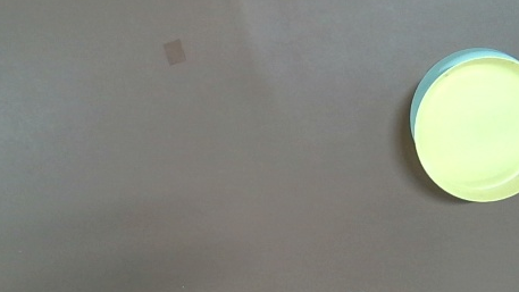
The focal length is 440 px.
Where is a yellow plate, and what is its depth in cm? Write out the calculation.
Location: (486, 124)
Edge pixels: (465, 63), (509, 196)
Span in the image = √((509 - 465)² + (196 - 63)²) = 140 px
Physical span ≈ 18.6 cm
Depth = focal length × physical span / span in the image = 440 × 18.6 / 140 = 58.5 cm
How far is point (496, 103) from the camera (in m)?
0.580
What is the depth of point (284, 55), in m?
0.578
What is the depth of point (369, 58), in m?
0.579
